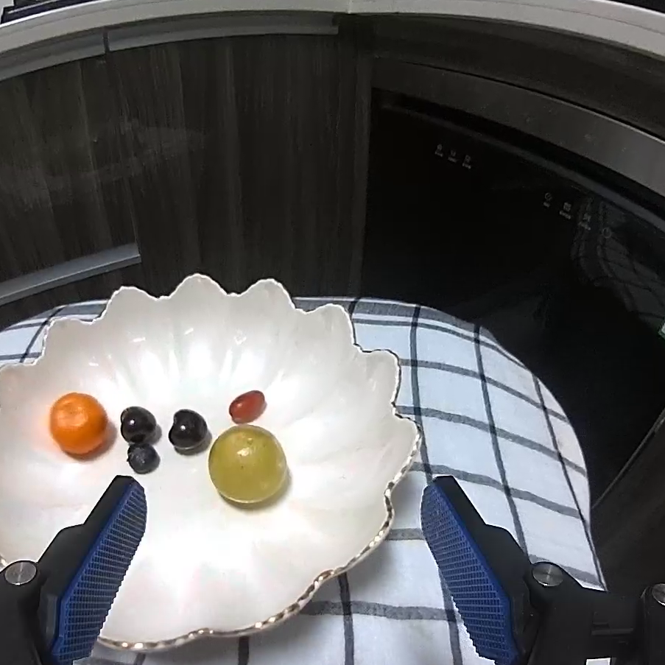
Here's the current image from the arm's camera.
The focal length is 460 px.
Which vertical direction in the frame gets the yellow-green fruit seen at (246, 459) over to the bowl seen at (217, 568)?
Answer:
down
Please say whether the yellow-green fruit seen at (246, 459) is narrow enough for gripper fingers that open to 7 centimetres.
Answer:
yep
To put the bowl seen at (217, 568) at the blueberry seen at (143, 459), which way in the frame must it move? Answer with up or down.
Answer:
up
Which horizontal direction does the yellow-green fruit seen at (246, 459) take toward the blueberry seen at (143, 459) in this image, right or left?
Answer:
left
